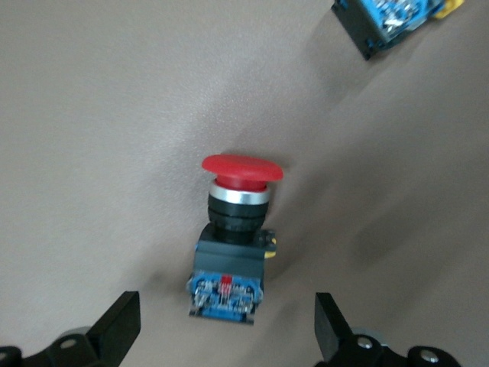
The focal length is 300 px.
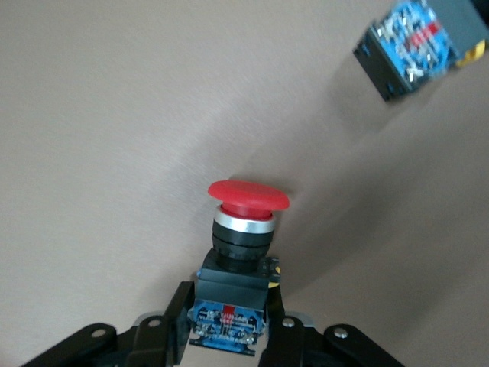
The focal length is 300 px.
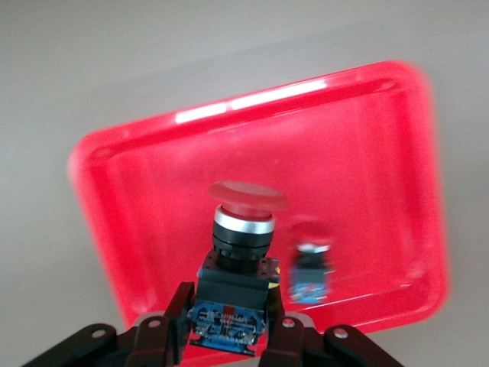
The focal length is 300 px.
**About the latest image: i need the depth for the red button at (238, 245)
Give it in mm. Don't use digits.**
One hundred thirty-four millimetres

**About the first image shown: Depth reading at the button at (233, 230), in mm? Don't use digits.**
One hundred thirty-eight millimetres

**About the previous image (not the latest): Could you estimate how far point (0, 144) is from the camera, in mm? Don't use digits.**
One hundred seventy millimetres

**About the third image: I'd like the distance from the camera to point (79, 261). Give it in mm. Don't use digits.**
Three hundred seventeen millimetres

